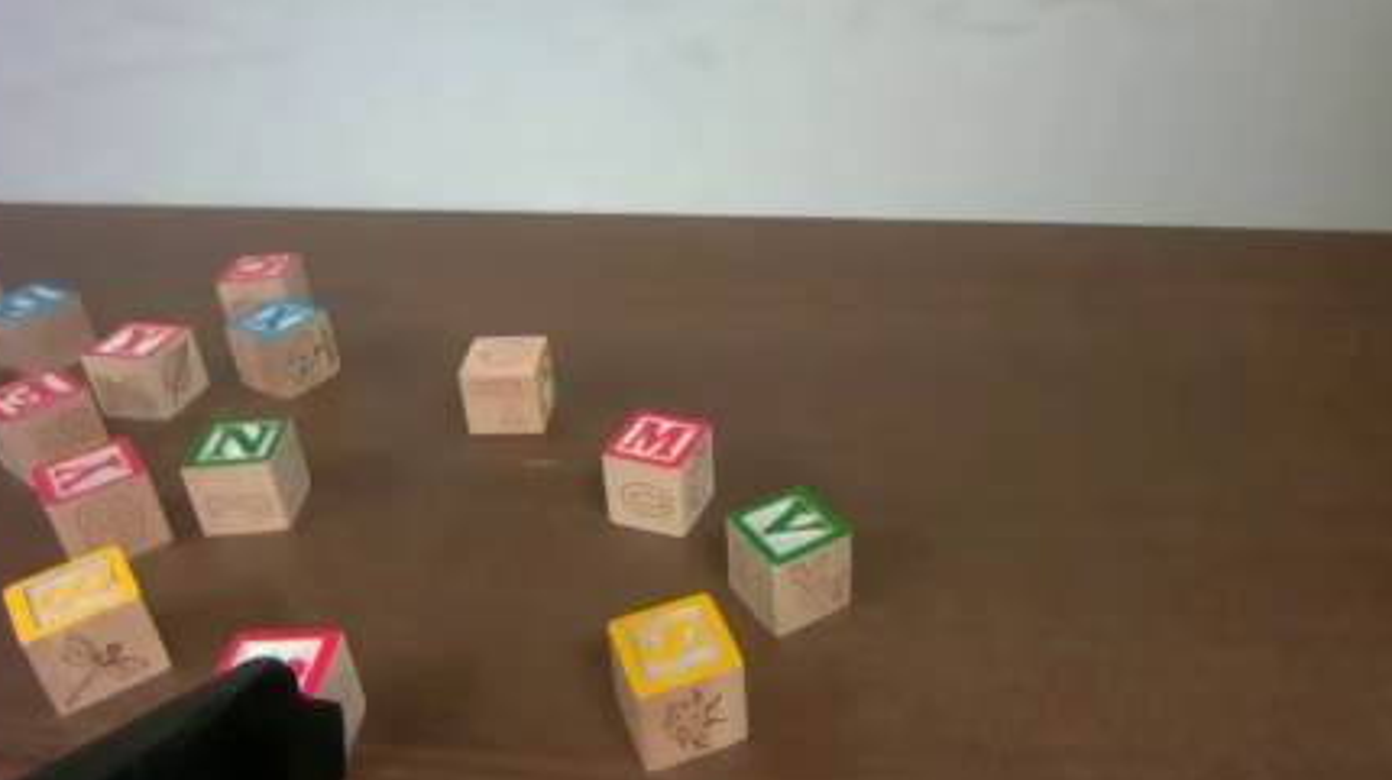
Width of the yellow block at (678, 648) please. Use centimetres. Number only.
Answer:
3.1
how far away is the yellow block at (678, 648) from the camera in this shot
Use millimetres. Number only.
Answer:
293
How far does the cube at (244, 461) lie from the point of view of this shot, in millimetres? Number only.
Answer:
367
